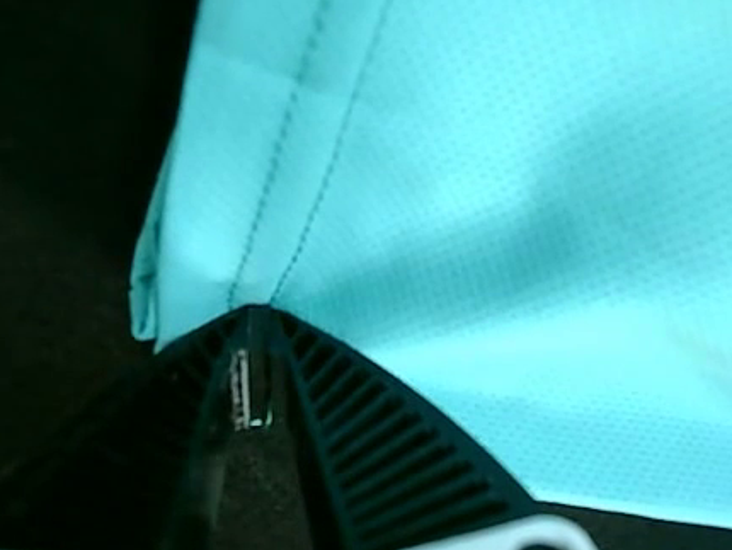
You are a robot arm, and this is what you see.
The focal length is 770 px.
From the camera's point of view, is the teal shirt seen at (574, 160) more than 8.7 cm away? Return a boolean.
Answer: True
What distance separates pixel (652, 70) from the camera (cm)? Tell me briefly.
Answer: 11.7 cm, roughly.
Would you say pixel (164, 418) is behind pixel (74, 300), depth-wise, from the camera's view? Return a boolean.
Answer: False
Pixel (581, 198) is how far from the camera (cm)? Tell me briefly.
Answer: That's 12.5 cm.
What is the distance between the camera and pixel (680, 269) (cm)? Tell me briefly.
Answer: Maybe 12.9 cm.
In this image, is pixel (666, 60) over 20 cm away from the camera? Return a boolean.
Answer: False
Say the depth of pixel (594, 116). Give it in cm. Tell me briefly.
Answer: Maybe 12.0 cm.
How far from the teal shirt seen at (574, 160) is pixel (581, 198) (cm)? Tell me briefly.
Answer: Just about 0.7 cm.
